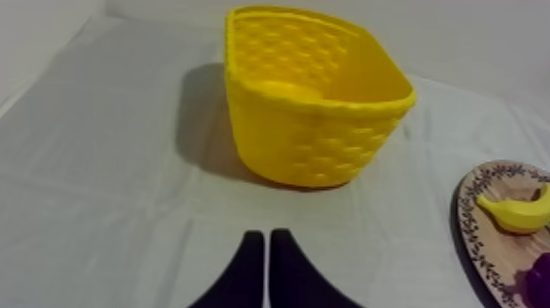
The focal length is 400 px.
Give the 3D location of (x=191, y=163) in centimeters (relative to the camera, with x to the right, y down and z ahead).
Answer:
(-8.7, 1.0, 41.3)

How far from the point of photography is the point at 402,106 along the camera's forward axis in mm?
359

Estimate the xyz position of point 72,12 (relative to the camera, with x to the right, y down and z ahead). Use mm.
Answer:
(-323, -230, 555)

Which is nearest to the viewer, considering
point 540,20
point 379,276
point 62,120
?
point 379,276

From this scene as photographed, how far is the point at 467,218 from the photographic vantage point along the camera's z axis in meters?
0.409

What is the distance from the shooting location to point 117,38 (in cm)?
60.2

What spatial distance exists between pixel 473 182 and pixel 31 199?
50.6cm

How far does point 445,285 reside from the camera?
347 mm

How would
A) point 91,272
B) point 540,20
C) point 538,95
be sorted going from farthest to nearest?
point 538,95 → point 540,20 → point 91,272

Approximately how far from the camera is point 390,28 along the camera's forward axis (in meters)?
0.660

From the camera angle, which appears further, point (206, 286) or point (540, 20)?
point (540, 20)

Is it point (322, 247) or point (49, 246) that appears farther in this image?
point (322, 247)

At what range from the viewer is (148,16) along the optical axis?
66.8 centimetres

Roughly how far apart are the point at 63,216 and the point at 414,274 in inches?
13.11

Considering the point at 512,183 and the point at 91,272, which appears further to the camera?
the point at 512,183

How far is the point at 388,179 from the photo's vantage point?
454mm

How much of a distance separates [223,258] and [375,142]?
0.181m

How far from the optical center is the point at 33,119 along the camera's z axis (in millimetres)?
417

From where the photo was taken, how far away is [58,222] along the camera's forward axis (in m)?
0.319

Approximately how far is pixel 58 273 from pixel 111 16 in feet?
1.769

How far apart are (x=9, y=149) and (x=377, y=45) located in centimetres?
45.0

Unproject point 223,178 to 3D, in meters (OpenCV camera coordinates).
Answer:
(-0.053, 0.025, 0.405)

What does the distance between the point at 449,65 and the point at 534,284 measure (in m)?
0.473
